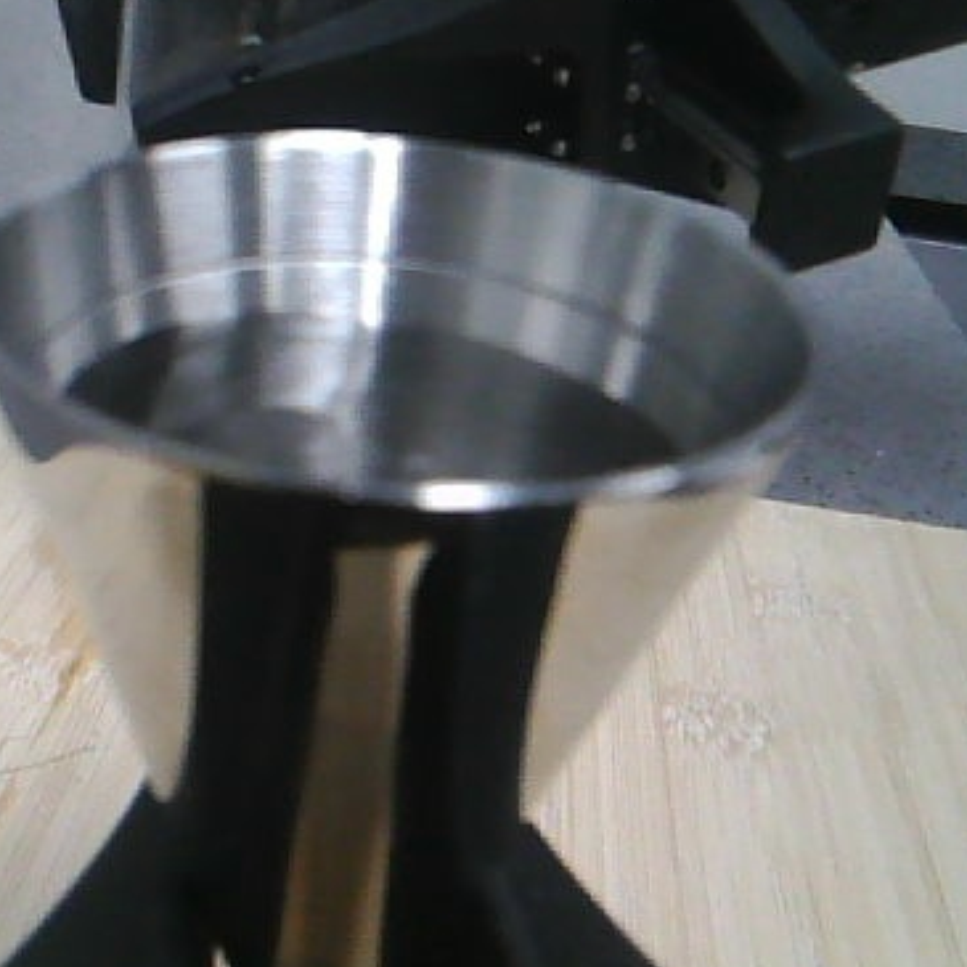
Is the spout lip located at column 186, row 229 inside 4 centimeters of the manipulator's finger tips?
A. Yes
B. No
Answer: B
